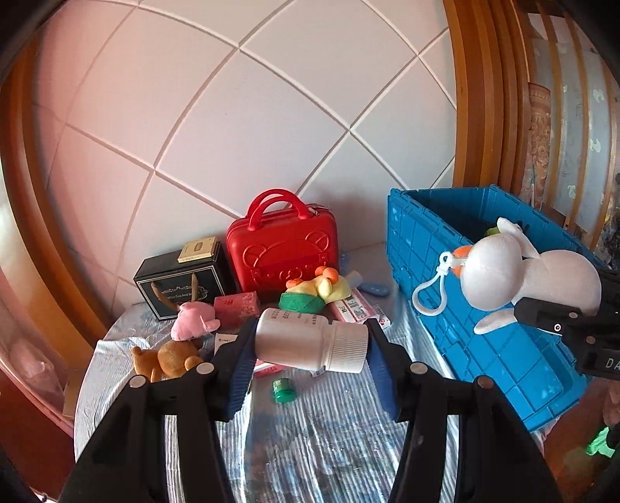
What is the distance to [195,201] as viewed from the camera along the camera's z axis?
2.028 feet

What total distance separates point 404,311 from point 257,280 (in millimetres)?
400

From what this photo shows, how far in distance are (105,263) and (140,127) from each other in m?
0.469

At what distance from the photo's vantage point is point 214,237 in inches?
25.73

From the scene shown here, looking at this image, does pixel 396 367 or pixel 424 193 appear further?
pixel 424 193

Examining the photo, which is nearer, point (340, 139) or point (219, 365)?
point (219, 365)

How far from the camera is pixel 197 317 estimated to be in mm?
464

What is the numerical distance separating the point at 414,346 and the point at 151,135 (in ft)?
2.848

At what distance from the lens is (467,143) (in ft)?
2.086

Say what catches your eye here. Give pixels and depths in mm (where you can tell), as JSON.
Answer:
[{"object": "green-and-yellow plush", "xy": [314, 290], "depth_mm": 554}, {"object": "red case", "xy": [283, 252], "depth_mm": 594}, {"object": "white pill bottle", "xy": [310, 343], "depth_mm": 99}, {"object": "small green jar", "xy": [284, 389], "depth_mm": 424}, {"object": "rabbit", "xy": [523, 277]}, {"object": "black box", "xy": [182, 279], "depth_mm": 569}]

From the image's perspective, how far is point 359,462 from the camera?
31.1 centimetres

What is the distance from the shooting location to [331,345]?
100 mm

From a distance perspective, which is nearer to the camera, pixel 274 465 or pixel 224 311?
pixel 274 465

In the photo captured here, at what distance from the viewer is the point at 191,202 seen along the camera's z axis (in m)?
0.615

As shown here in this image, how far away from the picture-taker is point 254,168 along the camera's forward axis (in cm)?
62.5

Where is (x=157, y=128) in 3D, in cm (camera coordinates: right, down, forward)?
(-40.8, -35.8, 46.7)

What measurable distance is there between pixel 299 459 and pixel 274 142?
29.68 inches

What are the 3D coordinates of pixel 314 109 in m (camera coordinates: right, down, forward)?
(0.013, -0.435, 0.578)
